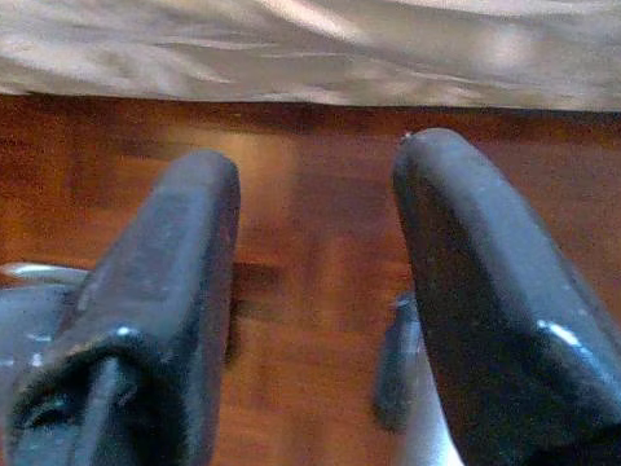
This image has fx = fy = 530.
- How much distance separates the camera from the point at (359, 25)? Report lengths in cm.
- It's roughly 33.9 centimeters from the lens.
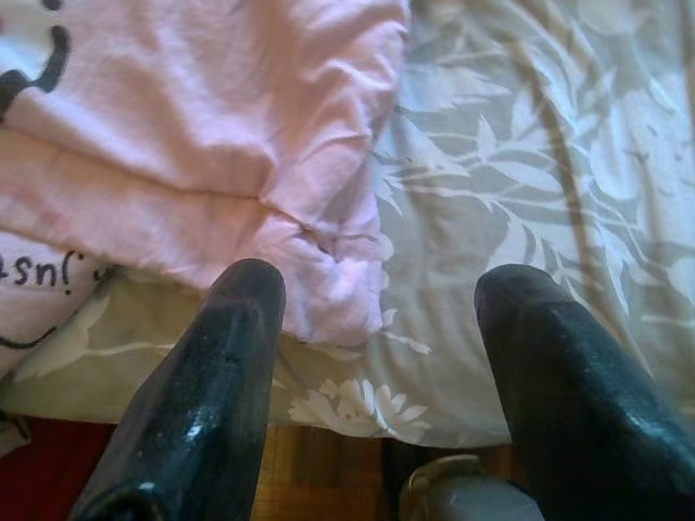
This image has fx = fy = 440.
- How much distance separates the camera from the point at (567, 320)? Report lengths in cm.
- It's roughly 7.2 centimeters from the lens.
